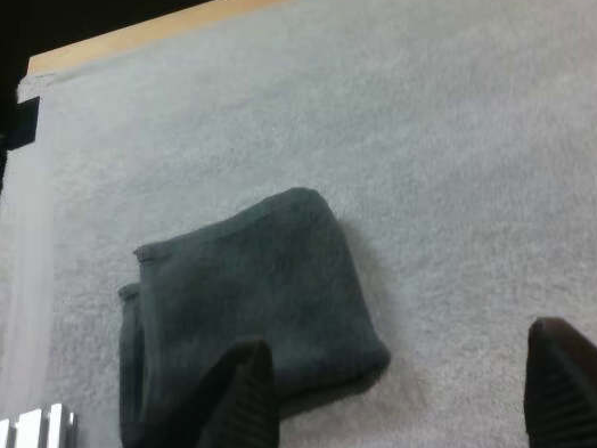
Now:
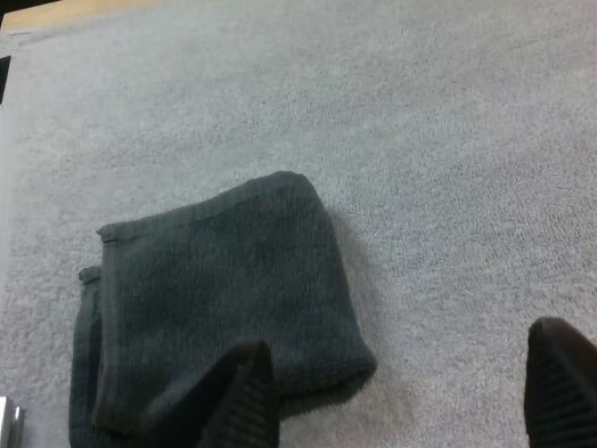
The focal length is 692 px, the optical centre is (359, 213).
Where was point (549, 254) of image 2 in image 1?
[543, 249]
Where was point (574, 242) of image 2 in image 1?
[565, 236]
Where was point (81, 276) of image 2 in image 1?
[120, 293]
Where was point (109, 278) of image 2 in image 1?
[147, 293]
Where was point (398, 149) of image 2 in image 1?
[400, 161]
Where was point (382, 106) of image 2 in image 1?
[383, 121]
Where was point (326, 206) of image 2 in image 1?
[337, 217]
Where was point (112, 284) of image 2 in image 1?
[150, 298]
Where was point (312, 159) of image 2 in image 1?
[322, 174]
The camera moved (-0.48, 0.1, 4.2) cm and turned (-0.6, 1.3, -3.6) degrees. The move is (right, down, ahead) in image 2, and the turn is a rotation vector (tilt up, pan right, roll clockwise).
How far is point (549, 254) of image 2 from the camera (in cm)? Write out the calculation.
In image 1: (543, 249)
Lens distortion: small
With the camera's turn undone = (543, 249) rotated by (0.6, -1.3, 3.6) degrees = (524, 252)
Shift in x = 524 - 549 = -25 px
Pixels from centre = 524 - 359 = 165 px
Depth = (focal length * move right - pixels from centre * move ahead) / shift = (692 * (-0.48) - 165 * 4.2) / (-25) = (-332.16 - 693) / (-25) = -1025.16 / (-25) = 41.0 cm
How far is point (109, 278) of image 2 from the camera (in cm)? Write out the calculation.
In image 1: (147, 293)
Lens distortion: small
With the camera's turn undone = (147, 293) rotated by (0.6, -1.3, 3.6) degrees = (126, 272)
Shift in x = 126 - 109 = 17 px
Pixels from centre = 126 - 359 = -233 px
Depth = (focal length * move right - pixels from centre * move ahead) / shift = (692 * (-0.48) - (-233) * 4.2) / 17 = (-332.16 - (-978.6)) / 17 = 646.44 / 17 = 38.0 cm
